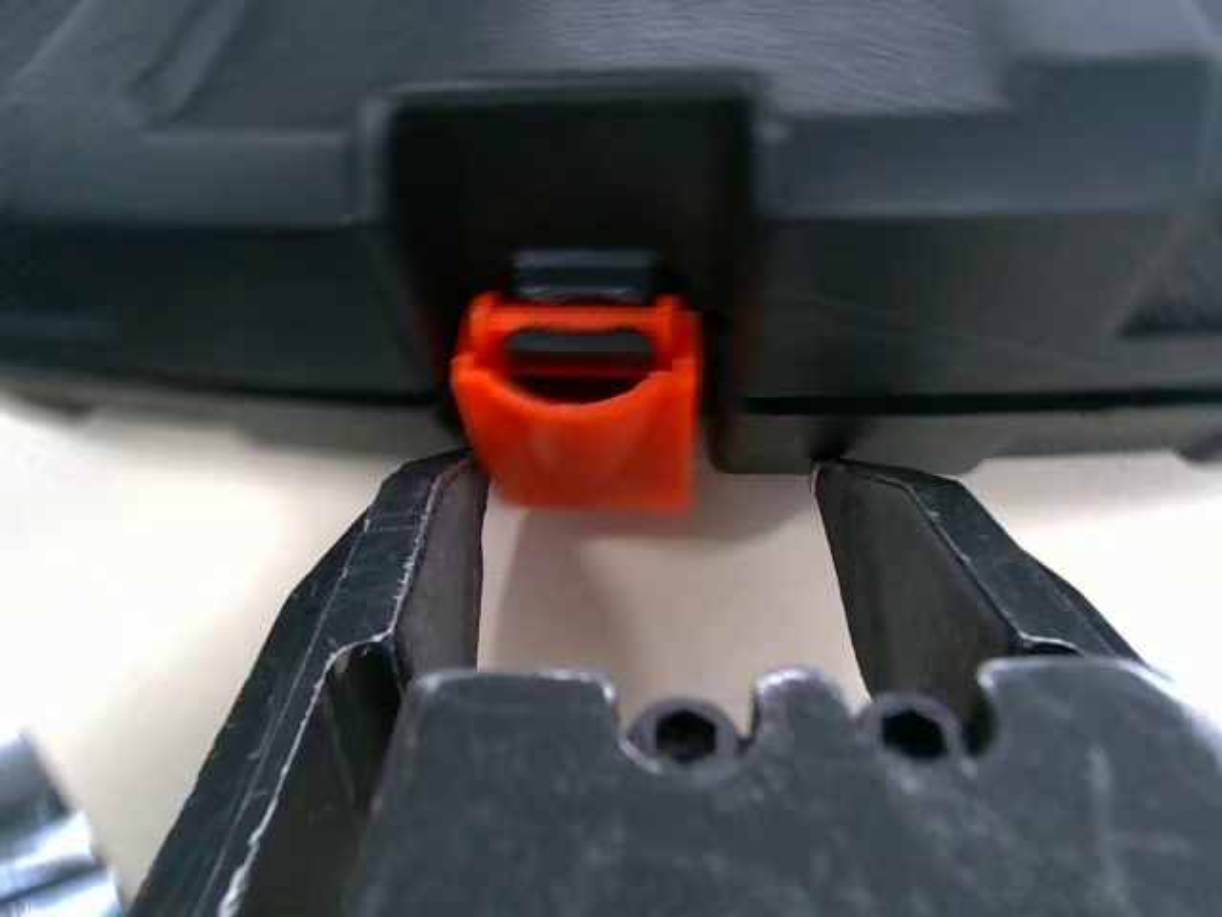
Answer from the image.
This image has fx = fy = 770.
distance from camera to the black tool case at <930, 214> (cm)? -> 6.1 centimeters
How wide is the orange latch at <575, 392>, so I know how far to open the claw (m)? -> 0.026 meters
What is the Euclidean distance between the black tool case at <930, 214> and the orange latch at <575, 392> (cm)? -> 3.9 centimeters
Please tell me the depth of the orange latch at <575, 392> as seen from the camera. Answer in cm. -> 8.4 centimeters
